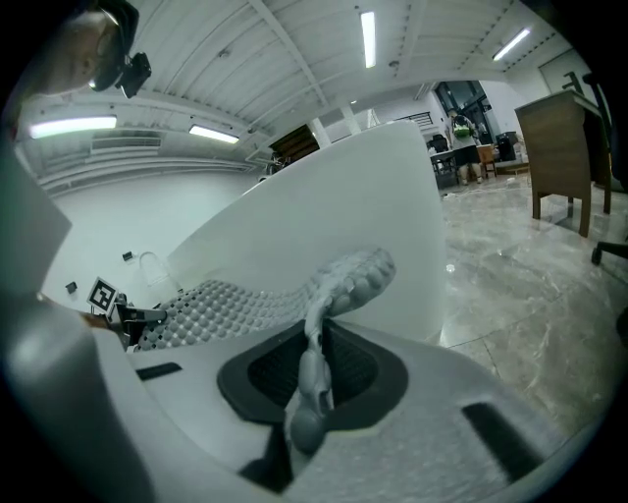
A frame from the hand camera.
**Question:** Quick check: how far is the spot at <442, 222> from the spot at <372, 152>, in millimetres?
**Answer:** Taking depth into account, the spot at <442, 222> and the spot at <372, 152> are 214 mm apart.

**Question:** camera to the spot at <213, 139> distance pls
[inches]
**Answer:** The distance from the camera to the spot at <213, 139> is 97 in.

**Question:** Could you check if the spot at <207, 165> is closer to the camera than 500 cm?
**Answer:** Yes

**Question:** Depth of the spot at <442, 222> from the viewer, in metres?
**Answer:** The camera sees the spot at <442, 222> at a depth of 0.27 m.

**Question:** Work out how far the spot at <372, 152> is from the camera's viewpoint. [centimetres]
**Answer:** Along the camera's viewing axis, the spot at <372, 152> is 25 cm out.

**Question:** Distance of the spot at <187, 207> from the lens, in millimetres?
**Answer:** The spot at <187, 207> is at a depth of 2648 mm.

